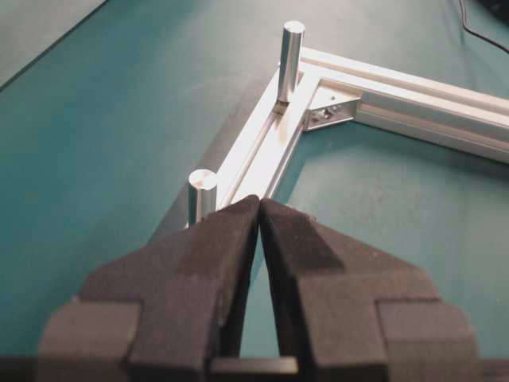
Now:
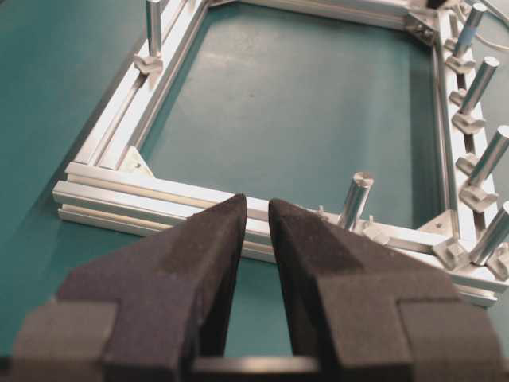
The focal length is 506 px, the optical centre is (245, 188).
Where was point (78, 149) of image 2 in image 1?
out of view
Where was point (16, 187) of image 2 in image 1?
out of view
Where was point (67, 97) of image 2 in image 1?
[42, 311]
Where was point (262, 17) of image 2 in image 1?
[387, 155]
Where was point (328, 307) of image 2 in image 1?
on the gripper
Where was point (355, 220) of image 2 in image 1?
out of view
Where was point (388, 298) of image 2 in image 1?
on the gripper
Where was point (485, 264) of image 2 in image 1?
out of view
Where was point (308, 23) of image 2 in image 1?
[462, 170]
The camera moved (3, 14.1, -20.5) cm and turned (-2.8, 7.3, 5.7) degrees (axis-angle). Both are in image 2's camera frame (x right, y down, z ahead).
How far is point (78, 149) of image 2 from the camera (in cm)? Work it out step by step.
Match in image 1: out of view, so can't triangulate
Depth ≈ 40.5 cm
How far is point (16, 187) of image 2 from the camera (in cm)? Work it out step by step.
Match in image 1: out of view, so can't triangulate
Depth ≈ 37.4 cm
